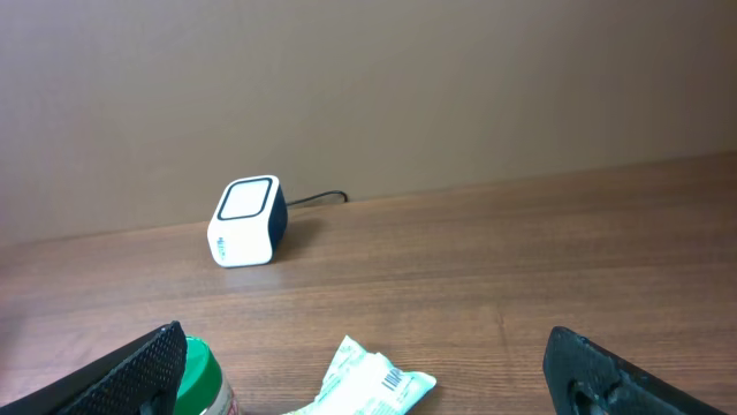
1. Break down the path from the hand to the jar @ x=205, y=398 into its three gripper-frame parts. I need it in millimeters.
100 millimeters to the left, 133 millimeters down, 88 millimeters forward
2. please estimate depth for the white crinkled packet @ x=366, y=387
I need it in millimeters.
266 millimeters
3. What is the two-direction offset between the gripper axis and the white crinkled packet @ x=366, y=387, in millimeters?
0 millimeters to the right, 158 millimeters down
